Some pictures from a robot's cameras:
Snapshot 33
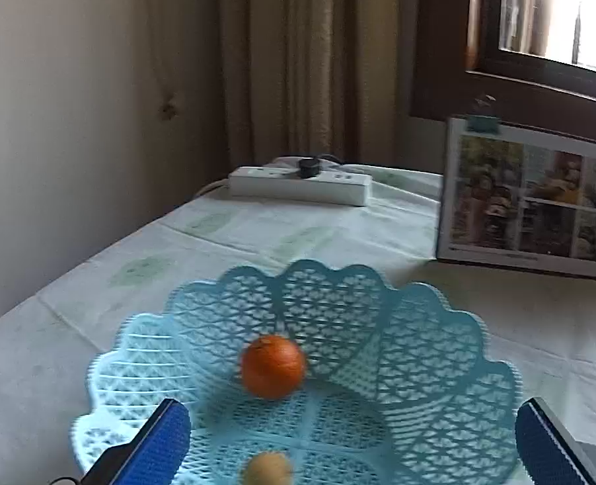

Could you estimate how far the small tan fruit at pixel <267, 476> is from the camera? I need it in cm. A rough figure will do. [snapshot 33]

Approximately 16 centimeters.

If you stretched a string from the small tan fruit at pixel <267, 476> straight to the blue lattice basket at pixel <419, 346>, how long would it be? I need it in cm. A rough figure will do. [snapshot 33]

Around 12 centimeters.

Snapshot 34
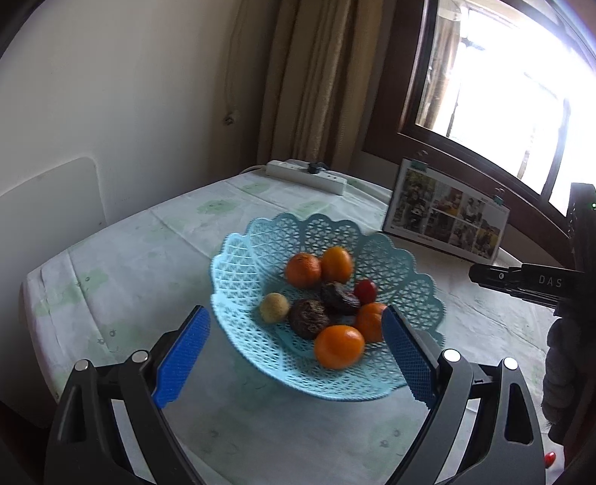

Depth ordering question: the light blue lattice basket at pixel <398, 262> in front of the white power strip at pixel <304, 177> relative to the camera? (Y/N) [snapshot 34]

Y

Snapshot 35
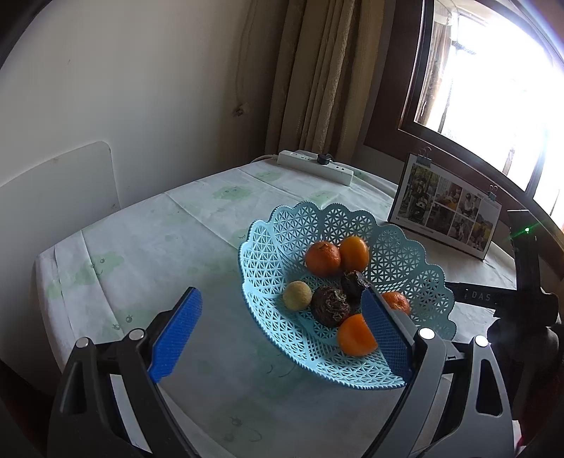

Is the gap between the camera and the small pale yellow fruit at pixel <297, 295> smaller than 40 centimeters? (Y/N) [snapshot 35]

Y

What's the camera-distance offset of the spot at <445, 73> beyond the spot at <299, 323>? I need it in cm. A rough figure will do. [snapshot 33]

by 49 centimeters

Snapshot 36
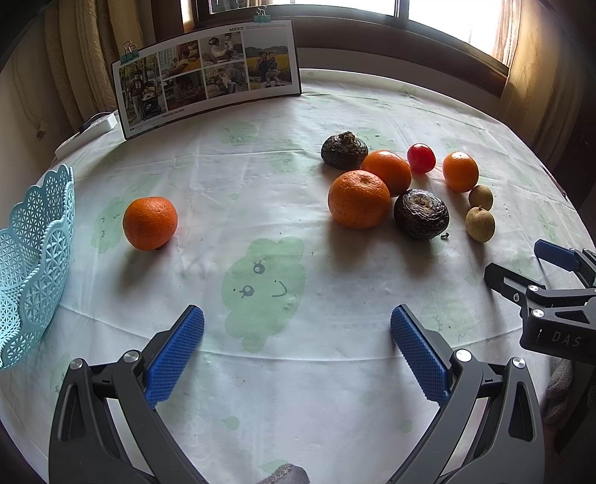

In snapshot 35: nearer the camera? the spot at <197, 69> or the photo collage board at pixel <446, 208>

The photo collage board at pixel <446, 208> is closer.

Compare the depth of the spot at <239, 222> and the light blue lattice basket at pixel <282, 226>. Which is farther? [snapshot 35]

My answer is the spot at <239, 222>.

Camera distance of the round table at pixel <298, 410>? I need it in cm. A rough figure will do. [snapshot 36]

It's about 9 centimeters away.

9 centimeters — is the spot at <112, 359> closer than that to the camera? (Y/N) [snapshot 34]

N

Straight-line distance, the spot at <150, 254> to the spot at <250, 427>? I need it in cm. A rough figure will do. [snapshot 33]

They're about 25 centimeters apart.

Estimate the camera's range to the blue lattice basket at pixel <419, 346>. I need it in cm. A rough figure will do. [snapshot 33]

Maybe 23 centimeters.

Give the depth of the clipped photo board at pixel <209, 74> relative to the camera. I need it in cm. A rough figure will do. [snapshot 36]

About 25 centimeters.

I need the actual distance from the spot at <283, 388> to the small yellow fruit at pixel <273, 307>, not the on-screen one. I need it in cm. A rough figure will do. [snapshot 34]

About 7 centimeters, straight-line.

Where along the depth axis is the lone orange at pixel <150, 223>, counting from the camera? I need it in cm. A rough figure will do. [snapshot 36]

It's roughly 12 centimeters from the lens.

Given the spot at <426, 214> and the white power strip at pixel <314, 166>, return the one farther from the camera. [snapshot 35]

The white power strip at pixel <314, 166>, it's more distant.

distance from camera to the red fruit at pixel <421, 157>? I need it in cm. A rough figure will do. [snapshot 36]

The red fruit at pixel <421, 157> sits about 18 centimeters away.

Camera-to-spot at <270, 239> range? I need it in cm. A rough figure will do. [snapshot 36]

Somewhere near 14 centimeters.

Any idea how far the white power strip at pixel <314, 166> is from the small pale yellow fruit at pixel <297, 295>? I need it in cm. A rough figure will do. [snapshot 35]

It's about 38 centimeters.

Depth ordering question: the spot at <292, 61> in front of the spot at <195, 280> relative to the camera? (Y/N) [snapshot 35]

N

